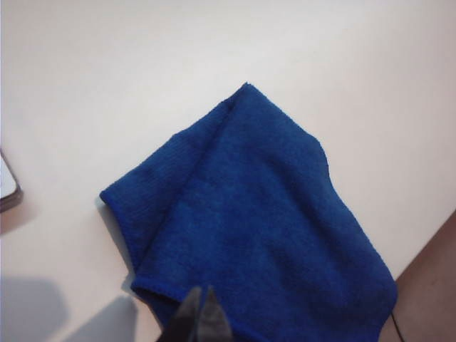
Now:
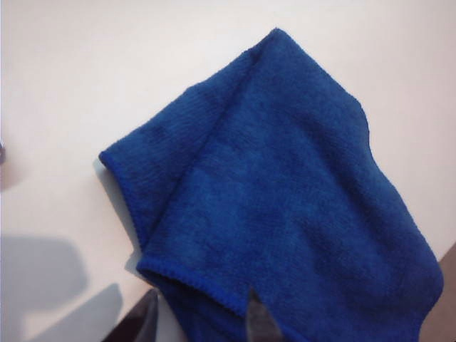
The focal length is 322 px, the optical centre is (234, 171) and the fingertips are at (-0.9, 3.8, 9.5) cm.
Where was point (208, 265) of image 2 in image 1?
[190, 282]
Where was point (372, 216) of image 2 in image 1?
[330, 238]
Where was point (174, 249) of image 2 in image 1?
[162, 269]
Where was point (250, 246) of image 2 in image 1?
[225, 266]
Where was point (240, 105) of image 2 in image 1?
[216, 148]
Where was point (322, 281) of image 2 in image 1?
[288, 294]
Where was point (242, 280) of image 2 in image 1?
[218, 294]
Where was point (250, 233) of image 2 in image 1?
[226, 255]
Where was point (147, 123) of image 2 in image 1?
[139, 166]
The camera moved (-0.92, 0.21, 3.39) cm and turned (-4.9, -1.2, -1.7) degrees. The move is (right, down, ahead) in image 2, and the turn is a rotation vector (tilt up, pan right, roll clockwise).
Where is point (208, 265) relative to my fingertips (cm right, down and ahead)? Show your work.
In image 1: (190, 282)
Lens distortion: small
Without the rotation = (190, 282) rotated by (4.9, 1.2, 1.7) degrees = (195, 251)
Shift in y = 251 − 265 = -14 px
Pixels from centre = 251 − 171 = 80 px
Depth = (focal length × move down − pixels from centre × move ahead) ÷ shift = (322 × 0.21 − 80 × 3.39) ÷ (-14) = (67.62 − 271.2) ÷ (-14) = -203.58 ÷ (-14) = 14.5 cm
Right of the camera = (x − centre x) × depth ÷ focal length = (208 − 234) × 14.5 ÷ 322 = -1.2 cm
Down from the camera = (y − centre y) × depth ÷ focal length = (265 − 171) × 14.5 ÷ 322 = 4.2 cm
Offset = (right, down, depth) − fingertips = (-1.2, 4.2, 14.5) − (-0.9, 3.8, 9.5) = (-0.3, 0.4, 5.0) cm
Is that point where the fingertips would close? no
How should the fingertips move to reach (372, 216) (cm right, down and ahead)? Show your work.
In image 1: (330, 238)
Lens distortion: small
Without the rotation = (330, 238) rotated by (4.9, 1.2, 1.7) degrees = (334, 213)
Shift in x = 334 − 372 = -38 px
Pixels from centre = 334 − 234 = 100 px
Depth = (focal length × move right − pixels from centre × move ahead) ÷ shift = (322 × (-0.92) − 100 × 3.39) ÷ (-38) = (-296.24 − 339) ÷ (-38) = -635.24 ÷ (-38) = 16.7 cm
Right of the camera = (x − centre x) × depth ÷ focal length = (372 − 234) × 16.7 ÷ 322 = 7.2 cm
Down from the camera = (y − centre y) × depth ÷ focal length = (216 − 171) × 16.7 ÷ 322 = 2.3 cm
Offset = (right, down, depth) − fingertips = (7.2, 2.3, 16.7) − (-0.9, 3.8, 9.5) = (8.1, -1.5, 7.2) cm
Is that point where the fingertips would close? no
